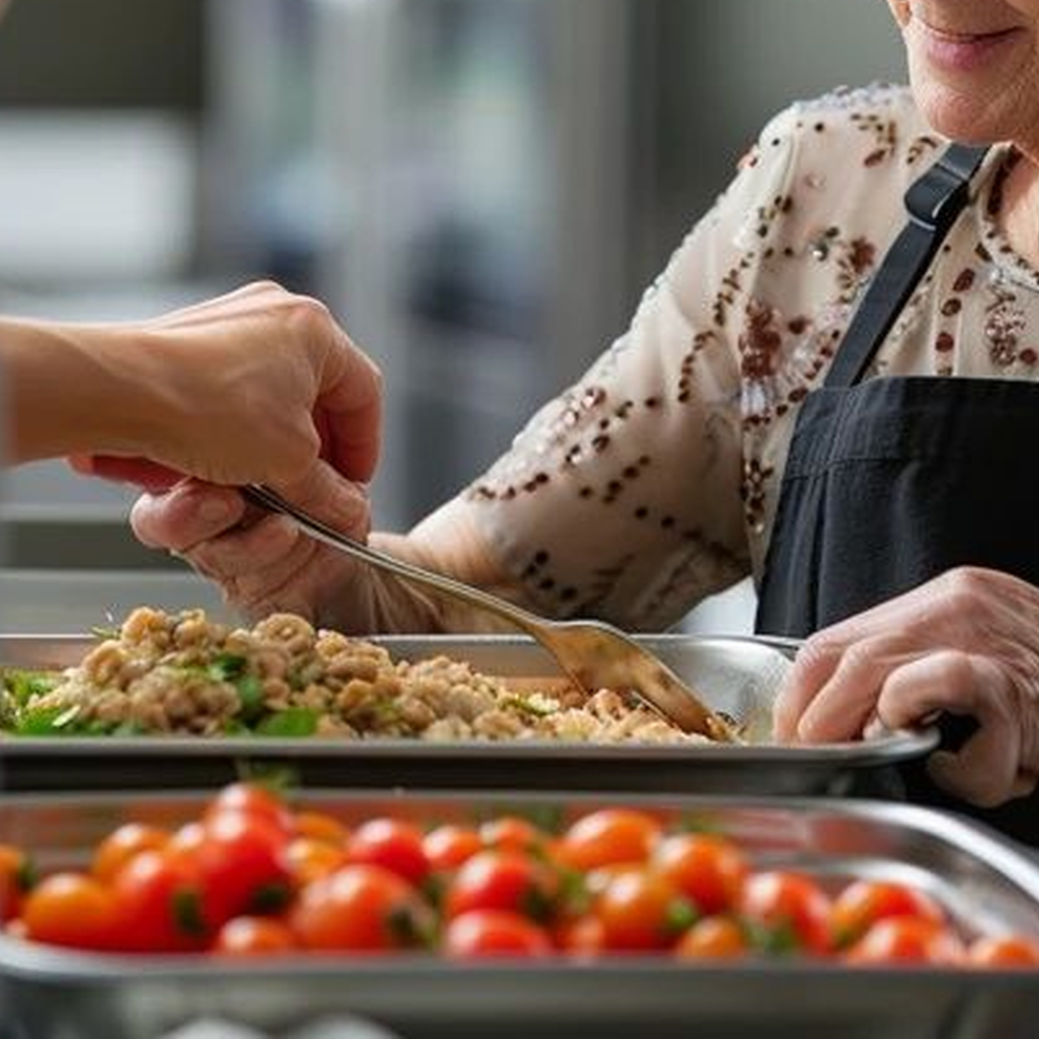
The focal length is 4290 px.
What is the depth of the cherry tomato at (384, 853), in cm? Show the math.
Opposite edges: (349, 839), (430, 866)
Actual size ~ 2.7 cm
Size in the image = sqrt((430 - 349)**2 + (866 - 839)**2) = 85 px
Depth = focal length * actual size / size in the image = 4290 * 2.7 / 85 = 136.3 cm
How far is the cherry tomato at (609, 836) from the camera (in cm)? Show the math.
Opposite edges: (557, 845), (661, 833)
Actual size ~ 3.4 cm
Size in the image = sqrt((661 - 557)**2 + (845 - 833)**2) = 105 px
Depth = focal length * actual size / size in the image = 4290 * 3.4 / 105 = 138.9 cm
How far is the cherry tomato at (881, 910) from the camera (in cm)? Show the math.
Opposite edges: (833, 929), (942, 915)
Actual size ~ 3.5 cm
Size in the image = sqrt((942 - 833)**2 + (929 - 915)**2) = 110 px
Depth = focal length * actual size / size in the image = 4290 * 3.5 / 110 = 136.5 cm
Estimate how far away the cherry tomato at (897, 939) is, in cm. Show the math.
Opposite edges: (848, 949), (965, 951)
Actual size ~ 3.6 cm
Size in the image = sqrt((965 - 848)**2 + (951 - 949)**2) = 117 px
Depth = focal length * actual size / size in the image = 4290 * 3.6 / 117 = 132.0 cm
